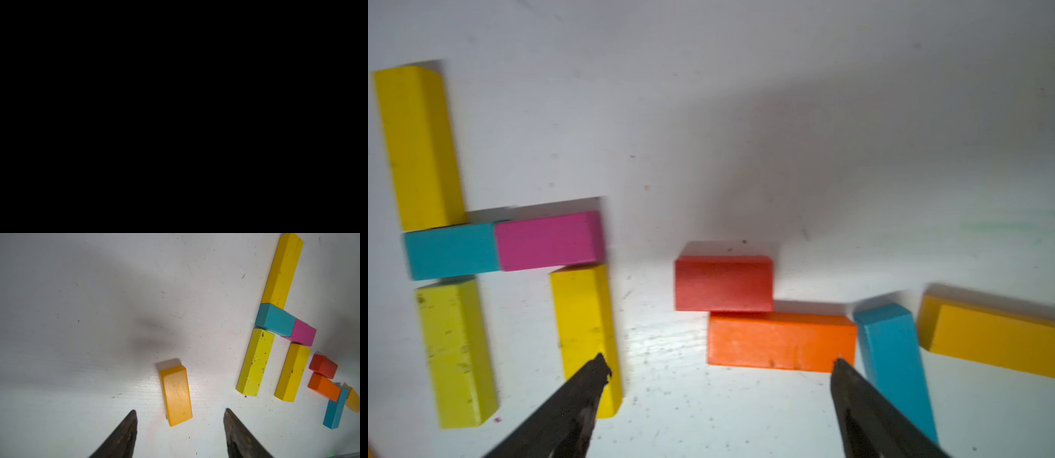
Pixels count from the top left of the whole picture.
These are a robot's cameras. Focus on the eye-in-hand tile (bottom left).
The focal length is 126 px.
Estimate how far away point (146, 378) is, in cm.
14.2
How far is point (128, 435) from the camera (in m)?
0.08
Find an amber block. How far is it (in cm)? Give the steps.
Position in the image: (176, 394)
Endpoints: (171, 368), (182, 421)
Size in pixels = √((182 − 171)² + (421 − 368)²) = 54 px
Actual size ≈ 6.2 cm
Depth = focal length × actual size ÷ size in pixels = 126 × 6.2 ÷ 54 = 14.5 cm
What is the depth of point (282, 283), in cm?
17.0
